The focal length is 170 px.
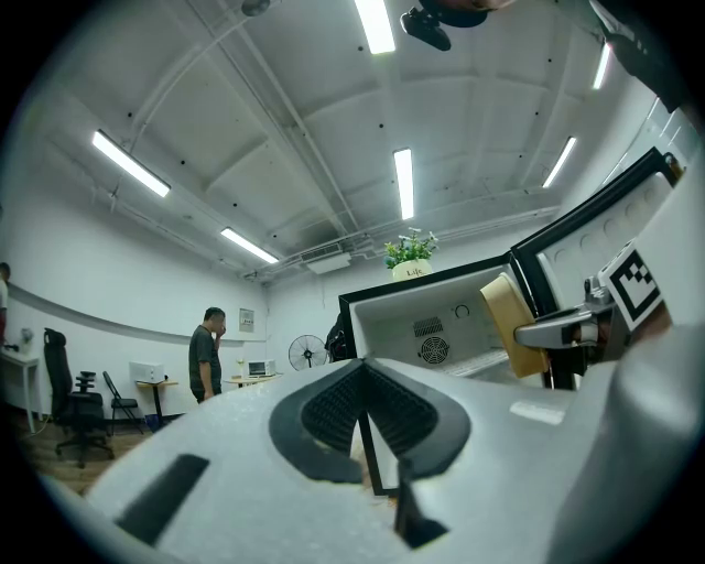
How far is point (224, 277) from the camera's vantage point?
309.0 centimetres

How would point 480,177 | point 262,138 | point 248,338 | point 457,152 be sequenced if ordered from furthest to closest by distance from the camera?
point 248,338 → point 480,177 → point 457,152 → point 262,138

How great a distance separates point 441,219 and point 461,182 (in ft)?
3.058

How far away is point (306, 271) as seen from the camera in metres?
4.126

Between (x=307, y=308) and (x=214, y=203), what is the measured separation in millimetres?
2826

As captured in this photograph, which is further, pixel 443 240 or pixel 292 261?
pixel 292 261

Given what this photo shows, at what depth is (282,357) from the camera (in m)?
3.630

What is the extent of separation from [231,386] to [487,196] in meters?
6.227

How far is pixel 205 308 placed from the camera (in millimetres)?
2551

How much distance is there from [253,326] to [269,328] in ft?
1.445

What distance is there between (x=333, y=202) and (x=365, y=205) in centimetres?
64.1

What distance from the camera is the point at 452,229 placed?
9.329 ft

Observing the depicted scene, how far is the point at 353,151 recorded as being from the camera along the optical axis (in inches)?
80.52

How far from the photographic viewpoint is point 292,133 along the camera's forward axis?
1.576 m

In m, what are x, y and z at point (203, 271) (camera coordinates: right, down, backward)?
(-3.021, -0.179, -2.632)

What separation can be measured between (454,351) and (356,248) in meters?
3.090

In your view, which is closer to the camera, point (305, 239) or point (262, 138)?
point (262, 138)

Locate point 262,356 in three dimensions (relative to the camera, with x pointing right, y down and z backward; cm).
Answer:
(-228.4, 188.2, -360.1)

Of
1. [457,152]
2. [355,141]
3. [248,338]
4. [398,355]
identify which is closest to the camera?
[398,355]

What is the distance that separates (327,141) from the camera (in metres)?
1.843

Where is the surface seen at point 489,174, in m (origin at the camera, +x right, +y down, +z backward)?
(2.848, -2.249, -2.586)

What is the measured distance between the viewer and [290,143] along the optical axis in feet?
5.144
